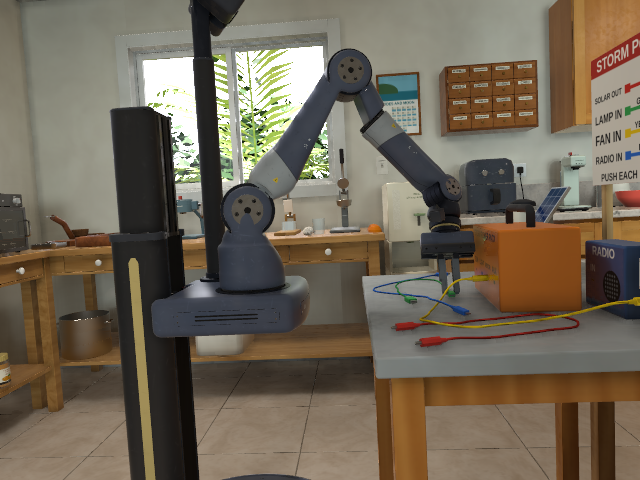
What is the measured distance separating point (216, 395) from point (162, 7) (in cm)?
242.7

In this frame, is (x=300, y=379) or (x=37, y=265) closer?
(x=37, y=265)

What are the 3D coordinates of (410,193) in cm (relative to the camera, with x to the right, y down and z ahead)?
(49.9, -25.7, 265.8)

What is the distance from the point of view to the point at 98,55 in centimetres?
313.4

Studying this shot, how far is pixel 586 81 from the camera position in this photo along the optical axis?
265.6cm

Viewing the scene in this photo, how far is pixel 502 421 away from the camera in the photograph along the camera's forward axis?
2.172 meters

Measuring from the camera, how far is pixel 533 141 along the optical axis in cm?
300.1

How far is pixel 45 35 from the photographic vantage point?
3.146 meters

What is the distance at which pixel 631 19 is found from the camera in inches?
103.07

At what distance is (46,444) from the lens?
2.187 m

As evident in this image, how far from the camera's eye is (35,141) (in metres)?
3.202

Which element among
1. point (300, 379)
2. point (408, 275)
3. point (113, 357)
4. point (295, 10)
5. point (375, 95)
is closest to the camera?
point (375, 95)

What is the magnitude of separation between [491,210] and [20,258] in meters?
2.444

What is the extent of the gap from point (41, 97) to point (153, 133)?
273.6 cm

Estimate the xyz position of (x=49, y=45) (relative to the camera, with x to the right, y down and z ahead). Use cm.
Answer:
(-176.9, -127.2, 315.0)

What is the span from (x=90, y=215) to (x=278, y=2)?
6.073 feet

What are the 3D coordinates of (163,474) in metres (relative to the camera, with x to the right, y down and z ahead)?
(-0.331, 0.496, 1.018)

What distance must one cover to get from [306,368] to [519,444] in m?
1.394

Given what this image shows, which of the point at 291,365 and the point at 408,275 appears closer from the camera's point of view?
the point at 408,275

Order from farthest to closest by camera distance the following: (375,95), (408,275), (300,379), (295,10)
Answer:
(295,10) > (300,379) > (408,275) > (375,95)

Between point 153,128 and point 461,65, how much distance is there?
90.46 inches

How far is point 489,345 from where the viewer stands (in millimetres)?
684
